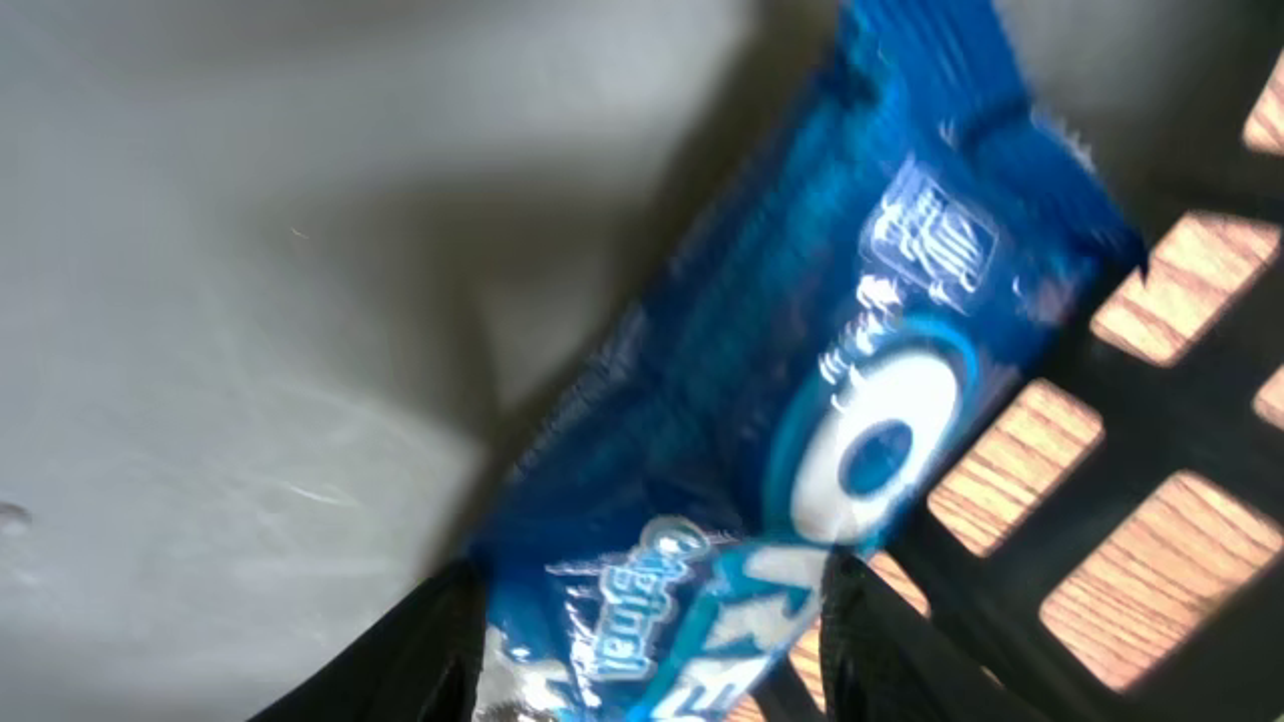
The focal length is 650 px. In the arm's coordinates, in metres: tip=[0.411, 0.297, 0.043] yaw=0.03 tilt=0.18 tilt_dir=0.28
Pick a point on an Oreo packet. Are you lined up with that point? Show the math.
Oreo packet: at (849, 317)
Where the gripper would land: (638, 591)
Gap right in the image ≈ 0.029 m
Gap up in the image ≈ 0.039 m
Image right, in the arm's axes = (cos(yaw), sin(yaw)) = (cos(0.03), sin(0.03)) = (1.000, 0.030)
Image up, in the arm's axes = (-sin(yaw), cos(yaw)) = (-0.030, 1.000)
Move = gap right × image right + gap up × image up = 0.029 × (1.000, 0.030) + 0.039 × (-0.030, 1.000) = (0.028, 0.040) m
Target = tip + move = (0.411, 0.297) + (0.028, 0.040) = (0.439, 0.337) m
Distance to move = √(0.028² + 0.040²) = 0.049 m
Lined up (within 0.02 m)? 0.049 ≥ 0.02, so no
